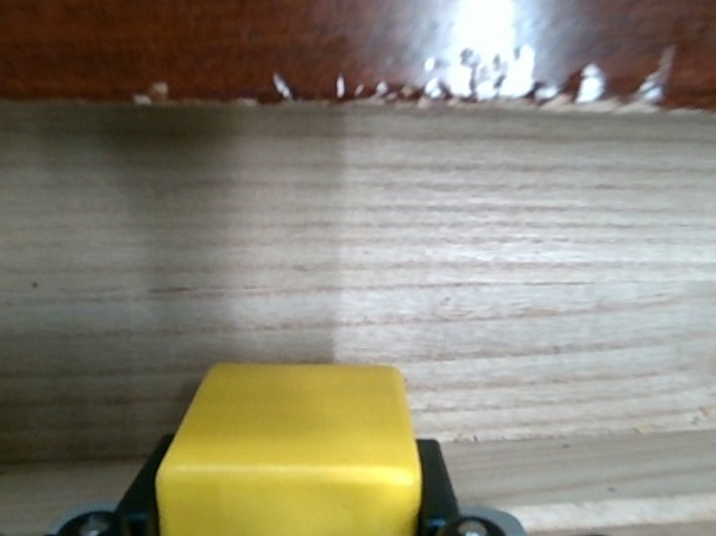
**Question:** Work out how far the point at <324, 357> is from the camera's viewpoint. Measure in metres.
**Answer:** ~0.214 m.

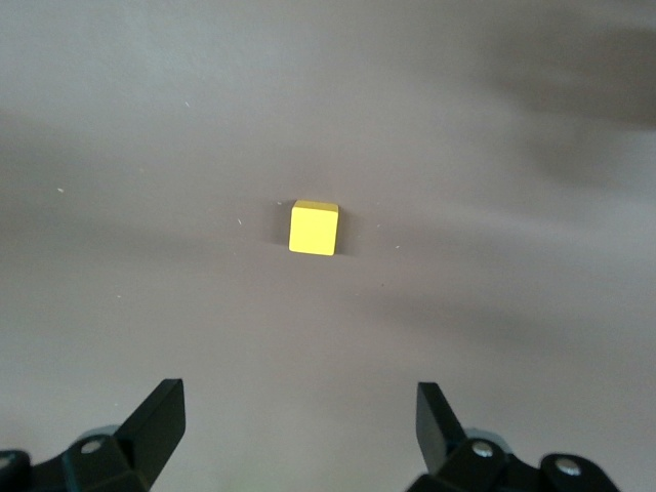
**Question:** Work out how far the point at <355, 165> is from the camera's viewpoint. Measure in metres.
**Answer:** ~0.453 m.

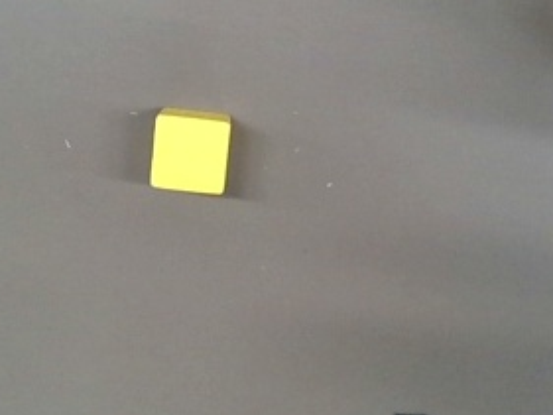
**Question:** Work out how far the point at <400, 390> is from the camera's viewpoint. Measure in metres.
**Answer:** ~0.607 m.

